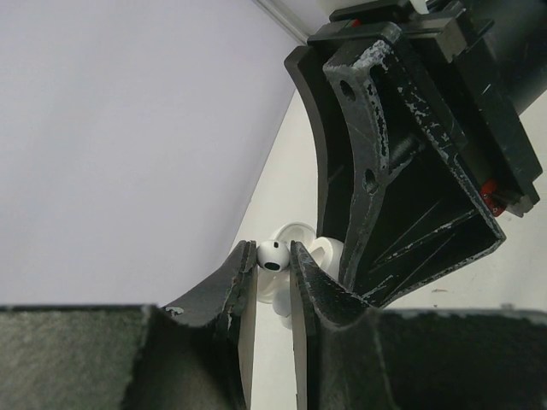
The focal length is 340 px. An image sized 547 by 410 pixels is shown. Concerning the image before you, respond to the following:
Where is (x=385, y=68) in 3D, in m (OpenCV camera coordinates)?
(0.032, -0.040, 0.095)

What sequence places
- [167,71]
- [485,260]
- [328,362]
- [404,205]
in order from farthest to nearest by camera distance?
[167,71] > [485,260] > [404,205] > [328,362]

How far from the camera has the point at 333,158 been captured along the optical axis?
15.5 centimetres

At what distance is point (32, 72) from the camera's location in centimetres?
55.1

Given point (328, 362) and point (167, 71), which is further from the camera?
point (167, 71)

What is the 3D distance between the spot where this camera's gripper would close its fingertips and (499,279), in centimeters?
27.0

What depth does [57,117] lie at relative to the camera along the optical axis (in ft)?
1.878

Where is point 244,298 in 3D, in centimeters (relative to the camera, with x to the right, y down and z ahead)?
(-0.9, 2.6, 9.7)

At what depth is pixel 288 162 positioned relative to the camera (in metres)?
0.692

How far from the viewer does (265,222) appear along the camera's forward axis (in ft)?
2.189

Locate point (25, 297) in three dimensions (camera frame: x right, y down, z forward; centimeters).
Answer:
(-42.2, 15.2, 56.2)

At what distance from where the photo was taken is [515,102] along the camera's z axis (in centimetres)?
12.1

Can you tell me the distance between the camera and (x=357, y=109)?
10.8 centimetres

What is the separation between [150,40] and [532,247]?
692 millimetres

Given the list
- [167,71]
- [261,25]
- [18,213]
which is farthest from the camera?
[261,25]

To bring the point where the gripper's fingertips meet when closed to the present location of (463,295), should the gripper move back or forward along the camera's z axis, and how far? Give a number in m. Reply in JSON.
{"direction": "forward", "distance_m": 0.180}

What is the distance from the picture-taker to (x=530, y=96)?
124 millimetres

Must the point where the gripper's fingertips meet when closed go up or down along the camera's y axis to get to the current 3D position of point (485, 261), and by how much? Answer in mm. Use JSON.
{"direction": "down", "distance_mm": 35}

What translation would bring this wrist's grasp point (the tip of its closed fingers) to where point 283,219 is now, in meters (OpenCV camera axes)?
(0.017, 0.003, 0.474)

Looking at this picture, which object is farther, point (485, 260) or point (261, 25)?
point (261, 25)

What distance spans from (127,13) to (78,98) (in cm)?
19.1

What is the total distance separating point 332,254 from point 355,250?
0.016 metres

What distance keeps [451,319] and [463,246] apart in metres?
0.128

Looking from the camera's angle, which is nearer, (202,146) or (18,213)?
(18,213)

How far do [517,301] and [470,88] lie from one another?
0.901 ft

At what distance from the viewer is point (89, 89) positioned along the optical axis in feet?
1.957

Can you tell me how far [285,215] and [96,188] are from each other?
1.155 ft
